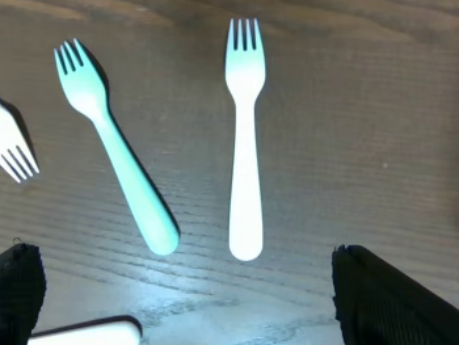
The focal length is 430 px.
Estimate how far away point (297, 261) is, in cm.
28.4
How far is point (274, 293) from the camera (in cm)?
28.5
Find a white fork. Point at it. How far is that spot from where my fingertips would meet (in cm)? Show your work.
Where the fingertips would meet: at (179, 268), depth ≈ 9.5 cm
White fork: at (245, 50), depth ≈ 27.8 cm
Forward = object depth - fingertip depth = 27.8 - 9.5 = 18.3 cm
Right of the fingertips ≈ 4.1 cm
Down from the fingertips ≈ -7.7 cm
Total distance = √(forward² + right² + down²) = √(18.3² + 4.1² + (-7.7)²) = 20.3 cm
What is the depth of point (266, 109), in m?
0.287
